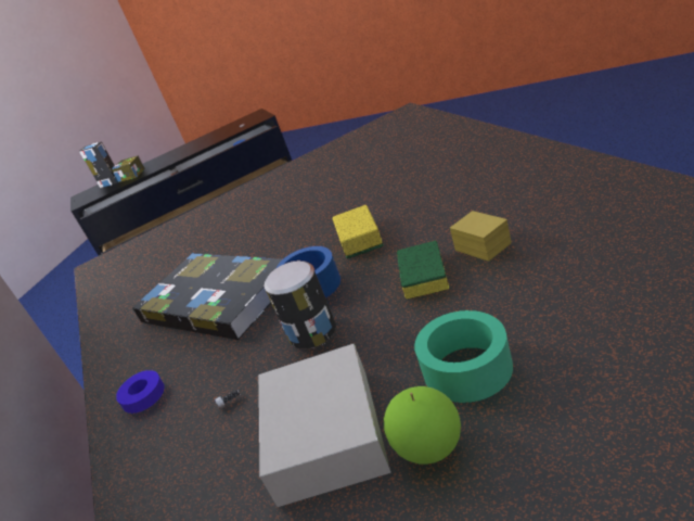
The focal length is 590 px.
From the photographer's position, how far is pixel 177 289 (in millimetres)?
1048

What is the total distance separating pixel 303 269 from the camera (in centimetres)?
82.0

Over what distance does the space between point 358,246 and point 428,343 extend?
0.33 meters

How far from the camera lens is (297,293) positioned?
0.79m

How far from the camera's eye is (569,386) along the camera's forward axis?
2.172ft

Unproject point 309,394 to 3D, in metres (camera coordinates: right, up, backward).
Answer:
(-0.044, -0.157, -0.691)

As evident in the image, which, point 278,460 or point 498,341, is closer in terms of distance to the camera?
point 278,460

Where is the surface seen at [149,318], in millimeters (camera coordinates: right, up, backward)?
(-353, -104, -1032)

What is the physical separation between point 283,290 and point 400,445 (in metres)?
0.28

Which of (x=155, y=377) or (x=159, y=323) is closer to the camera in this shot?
(x=155, y=377)

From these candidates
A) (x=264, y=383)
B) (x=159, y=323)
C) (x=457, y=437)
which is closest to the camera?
(x=457, y=437)

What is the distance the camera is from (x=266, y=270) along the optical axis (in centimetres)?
100.6

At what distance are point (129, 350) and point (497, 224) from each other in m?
0.64

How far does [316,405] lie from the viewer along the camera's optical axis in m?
0.67

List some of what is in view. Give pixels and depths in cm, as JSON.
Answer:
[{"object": "box", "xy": [318, 427], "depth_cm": 64.5}, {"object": "sponge", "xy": [357, 231], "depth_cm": 101.7}, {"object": "block", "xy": [480, 234], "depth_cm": 88.3}]

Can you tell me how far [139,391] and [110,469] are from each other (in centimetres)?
14.5

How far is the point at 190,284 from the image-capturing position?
1.05 meters

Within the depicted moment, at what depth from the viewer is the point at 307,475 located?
61.9 cm
